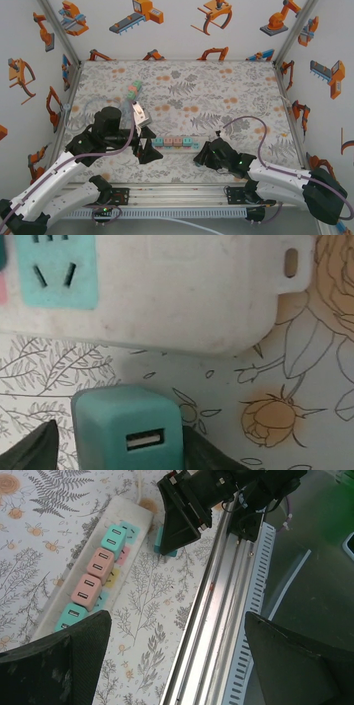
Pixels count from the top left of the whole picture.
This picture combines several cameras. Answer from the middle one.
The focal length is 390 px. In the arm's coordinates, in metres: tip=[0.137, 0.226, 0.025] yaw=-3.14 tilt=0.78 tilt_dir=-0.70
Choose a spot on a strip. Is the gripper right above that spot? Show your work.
Strip: pixel (178, 258)
Going straight down, the gripper lands at: (116, 434)
Gap right in the image ≈ 0.030 m
Gap up in the image ≈ 0.067 m
Image right, in the arm's axes = (cos(yaw), sin(yaw)) = (cos(-3.14), sin(-3.14)) = (-1.000, -0.002)
Image up, in the arm's axes = (-sin(yaw), cos(yaw)) = (0.002, -1.000)
Move = gap right × image right + gap up × image up = 0.030 × (-1.000, -0.002) + 0.067 × (0.002, -1.000) = (-0.030, -0.067) m
Target = tip + move = (0.137, 0.226) + (-0.030, -0.067) = (0.107, 0.159) m
Distance to move = √((-0.030)² + (-0.067)²) = 0.073 m
Lined up (within 0.02 m)? 0.073 ≥ 0.02, so no
